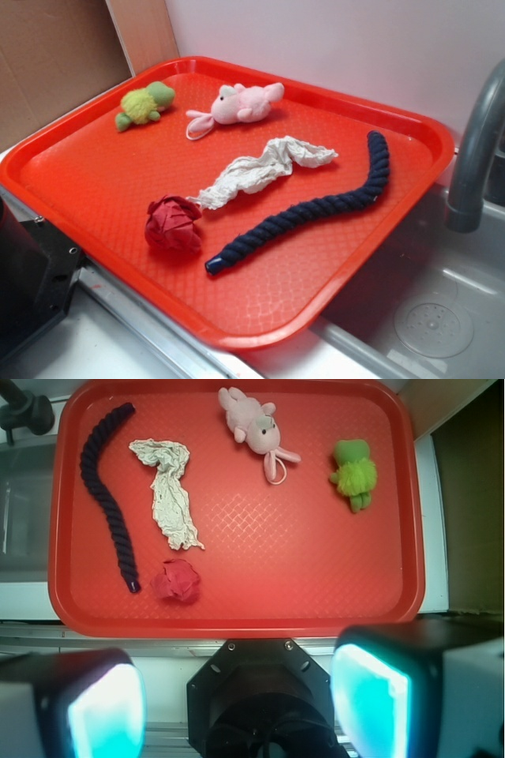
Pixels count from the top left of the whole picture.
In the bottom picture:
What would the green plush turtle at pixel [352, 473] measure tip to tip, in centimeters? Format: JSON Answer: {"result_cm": 7.5}
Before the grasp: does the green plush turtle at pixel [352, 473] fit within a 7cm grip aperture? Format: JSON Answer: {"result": true}
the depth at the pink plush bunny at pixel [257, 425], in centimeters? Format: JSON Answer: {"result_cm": 25.6}
